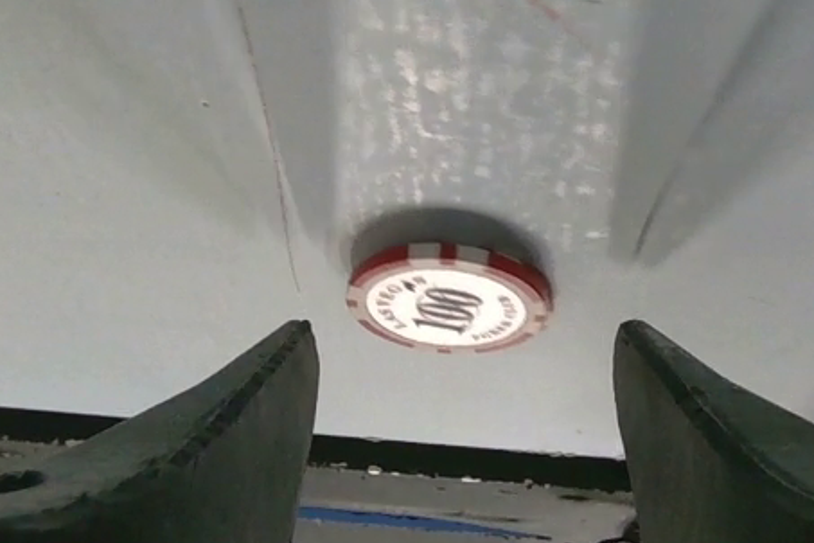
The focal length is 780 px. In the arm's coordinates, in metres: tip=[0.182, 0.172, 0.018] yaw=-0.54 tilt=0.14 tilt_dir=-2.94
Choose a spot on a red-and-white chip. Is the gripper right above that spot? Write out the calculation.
Red-and-white chip: at (446, 297)
Spot straight below the gripper: (466, 298)
Offset right in the image ≈ -0.004 m
Offset up in the image ≈ 0.000 m
Image right, in the arm's axes = (cos(yaw), sin(yaw)) = (cos(-0.54), sin(-0.54)) = (0.858, -0.514)
Image up, in the arm's axes = (-sin(yaw), cos(yaw)) = (0.514, 0.858)
Move = offset right · image right + offset up · image up = -0.004 · (0.858, -0.514) + 0.000 · (0.514, 0.858) = (-0.003, 0.002) m
Target = tip + move = (0.182, 0.172) + (-0.003, 0.002) = (0.179, 0.174) m
Distance to move = √((-0.003)² + 0.002²) = 0.004 m
Lined up (within 0.02 m)? 0.004 < 0.02, so yes
